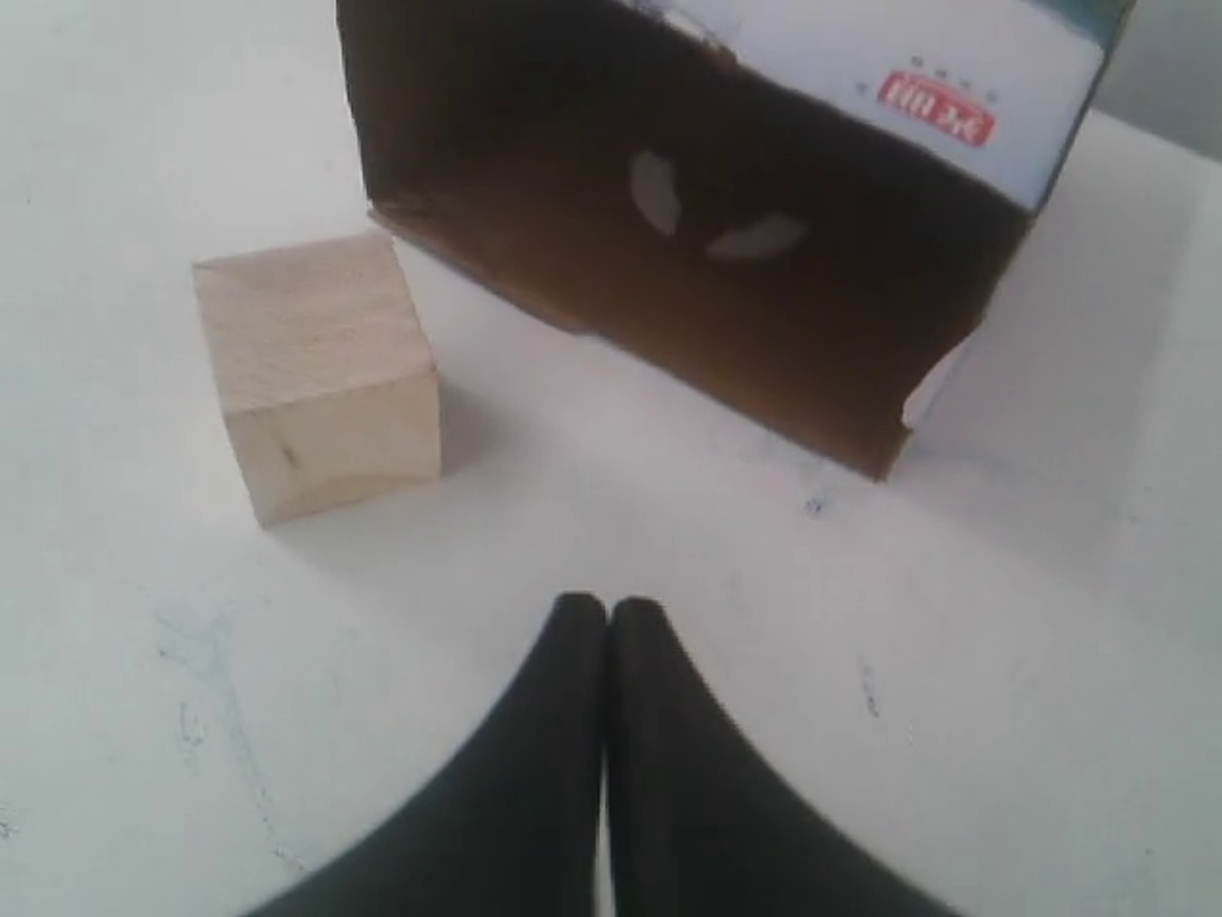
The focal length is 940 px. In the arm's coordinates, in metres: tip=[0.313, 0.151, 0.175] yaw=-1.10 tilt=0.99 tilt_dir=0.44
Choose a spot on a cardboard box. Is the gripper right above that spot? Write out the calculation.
Cardboard box: pixel (778, 195)
Going straight down, the gripper lands at: (553, 907)
Error right in the picture ~ 0.089 m
Error up in the picture ~ 0.288 m
Picture right, in the arm's axes = (cos(yaw), sin(yaw)) = (cos(-1.10), sin(-1.10)) = (0.454, -0.891)
Picture up, in the arm's axes = (-sin(yaw), cos(yaw)) = (0.891, 0.454)
Move = error right * picture right + error up * picture up = 0.089 * (0.454, -0.891) + 0.288 * (0.891, 0.454) = (0.297, 0.051) m
Goal = tip + move = (0.313, 0.151) + (0.297, 0.051) = (0.610, 0.202) m
Length of the move = sqrt(0.297**2 + 0.051**2) = 0.301 m
Lined up (within 0.02 m)? 0.301 >= 0.02, so no
